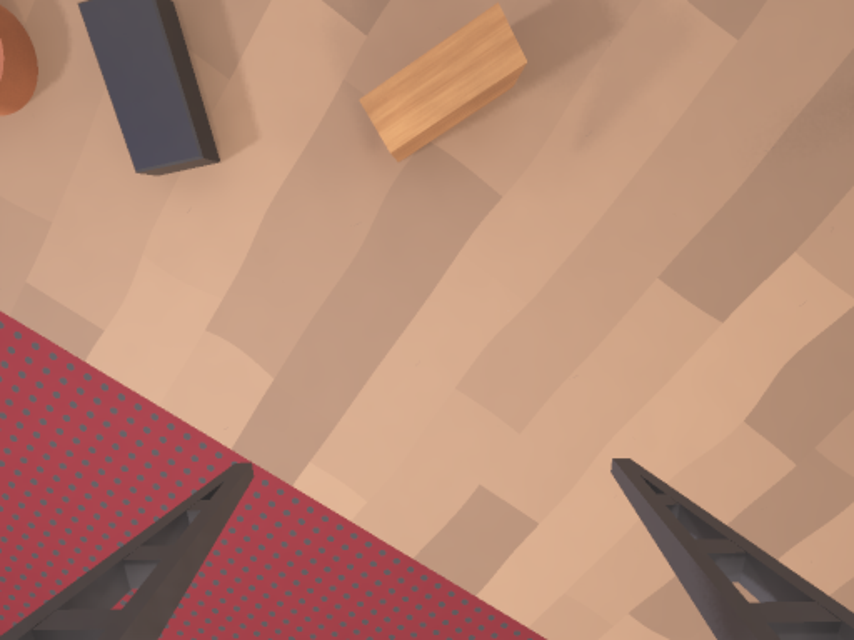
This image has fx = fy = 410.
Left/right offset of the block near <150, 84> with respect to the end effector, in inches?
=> left: 5.7 inches
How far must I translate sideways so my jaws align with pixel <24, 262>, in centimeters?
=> left: 25.8 centimeters
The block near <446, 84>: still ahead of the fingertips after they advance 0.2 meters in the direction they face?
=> no
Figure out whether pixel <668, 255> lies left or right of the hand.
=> right
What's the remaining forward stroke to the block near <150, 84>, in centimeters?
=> 14.7 centimeters
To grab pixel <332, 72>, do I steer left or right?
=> left
